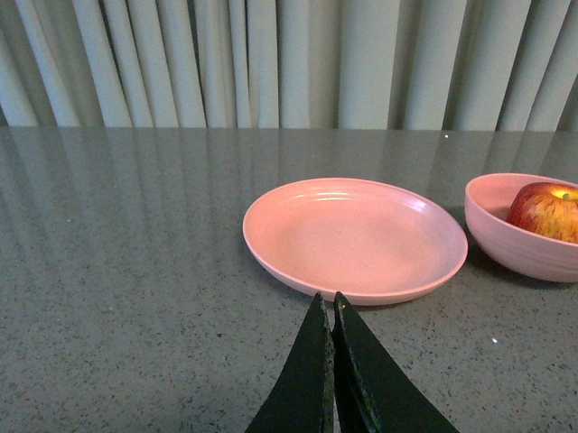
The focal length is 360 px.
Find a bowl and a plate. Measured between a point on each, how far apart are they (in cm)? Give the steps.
Bowl: at (524, 236), depth ~ 26.2 cm
Plate: at (355, 238), depth ~ 34.2 cm
Gap in the image plane ~ 10.9 cm
Depth gap = 34.2 - 26.2 = 8.0 cm
Straight-line distance = sqrt(gap in the image plane**2 + depth gap**2) = sqrt(10.9**2 + 8.0**2) = 13.5 cm
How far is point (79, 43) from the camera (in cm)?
63.4
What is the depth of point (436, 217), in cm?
34.1
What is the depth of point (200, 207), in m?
0.407
